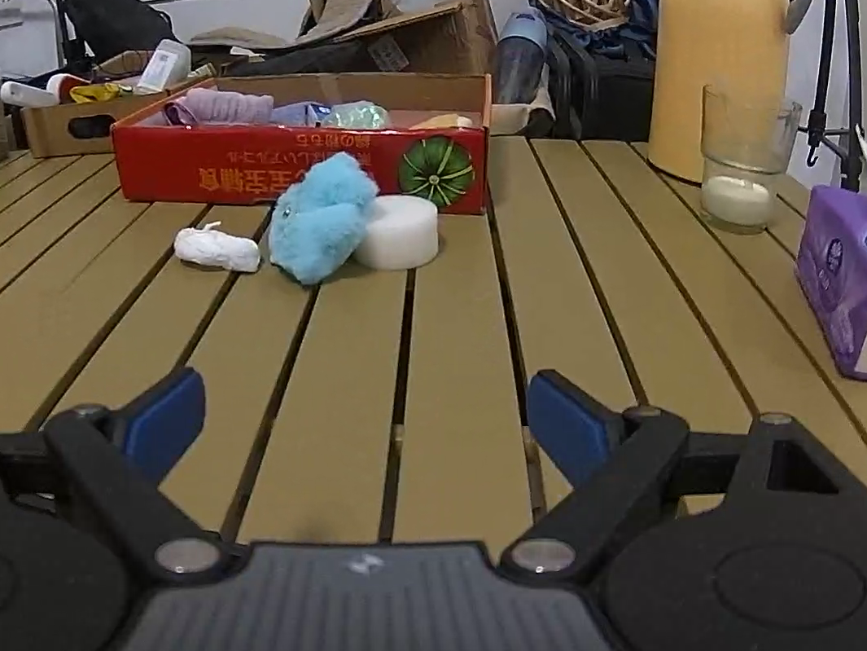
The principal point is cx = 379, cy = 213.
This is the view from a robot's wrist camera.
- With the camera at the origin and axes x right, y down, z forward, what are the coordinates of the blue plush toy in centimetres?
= (-3.1, -0.8, 36.8)
